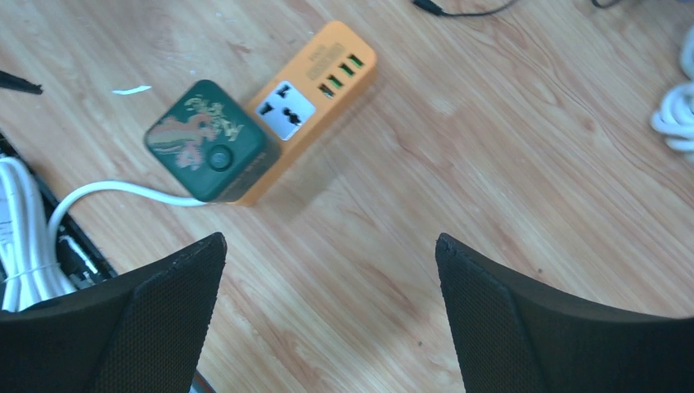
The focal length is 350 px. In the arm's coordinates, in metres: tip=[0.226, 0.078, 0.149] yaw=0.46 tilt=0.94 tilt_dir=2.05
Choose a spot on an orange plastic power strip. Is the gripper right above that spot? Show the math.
Orange plastic power strip: at (326, 77)
Where the gripper would land: (340, 232)
Offset right in the picture: about -0.010 m
Offset up in the picture: about 0.115 m
Picture right, in the arm's axes = (cos(yaw), sin(yaw)) = (cos(0.46), sin(0.46)) = (0.896, 0.444)
Picture up, in the arm's axes = (-sin(yaw), cos(yaw)) = (-0.444, 0.896)
Move = offset right * picture right + offset up * picture up = -0.010 * (0.896, 0.444) + 0.115 * (-0.444, 0.896) = (-0.060, 0.099) m
Target = tip + move = (0.226, 0.078) + (-0.060, 0.099) = (0.166, 0.177) m
Distance to move = sqrt((-0.060)^2 + 0.099^2) = 0.116 m
Lined up (within 0.02 m)? 0.116 >= 0.02, so no
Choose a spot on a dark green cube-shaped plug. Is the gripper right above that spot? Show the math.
Dark green cube-shaped plug: at (205, 139)
Where the gripper would land: (340, 232)
Offset right in the picture: about -0.074 m
Offset up in the picture: about 0.055 m
Picture right, in the arm's axes = (cos(yaw), sin(yaw)) = (cos(0.46), sin(0.46)) = (0.896, 0.444)
Picture up, in the arm's axes = (-sin(yaw), cos(yaw)) = (-0.444, 0.896)
Move = offset right * picture right + offset up * picture up = -0.074 * (0.896, 0.444) + 0.055 * (-0.444, 0.896) = (-0.091, 0.016) m
Target = tip + move = (0.226, 0.078) + (-0.091, 0.016) = (0.135, 0.094) m
Distance to move = sqrt((-0.091)^2 + 0.016^2) = 0.092 m
Lined up (within 0.02 m)? 0.092 >= 0.02, so no
